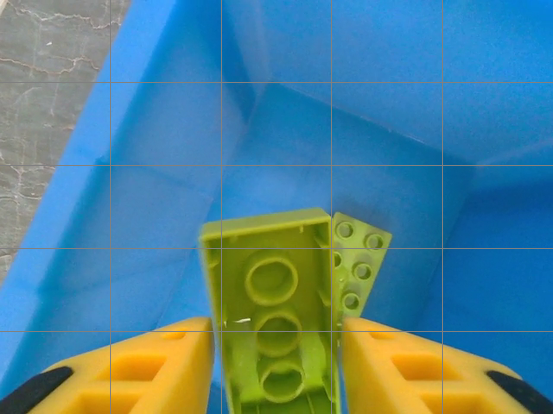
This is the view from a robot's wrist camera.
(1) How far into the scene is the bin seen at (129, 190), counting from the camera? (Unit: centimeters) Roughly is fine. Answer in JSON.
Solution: {"value_cm": 10}
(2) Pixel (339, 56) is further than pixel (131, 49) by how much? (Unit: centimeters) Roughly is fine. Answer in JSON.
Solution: {"value_cm": 5}
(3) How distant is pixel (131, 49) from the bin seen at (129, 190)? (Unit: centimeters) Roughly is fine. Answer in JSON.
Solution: {"value_cm": 4}
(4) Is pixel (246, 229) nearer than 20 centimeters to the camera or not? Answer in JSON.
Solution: {"value": true}
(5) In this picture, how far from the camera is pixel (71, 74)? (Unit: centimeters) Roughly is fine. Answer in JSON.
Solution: {"value_cm": 20}
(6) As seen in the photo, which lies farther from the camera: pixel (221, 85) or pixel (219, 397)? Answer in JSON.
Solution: {"value": "pixel (219, 397)"}
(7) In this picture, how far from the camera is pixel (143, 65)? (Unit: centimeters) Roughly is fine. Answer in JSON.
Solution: {"value_cm": 8}
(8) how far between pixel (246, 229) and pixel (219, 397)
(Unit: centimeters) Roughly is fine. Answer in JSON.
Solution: {"value_cm": 14}
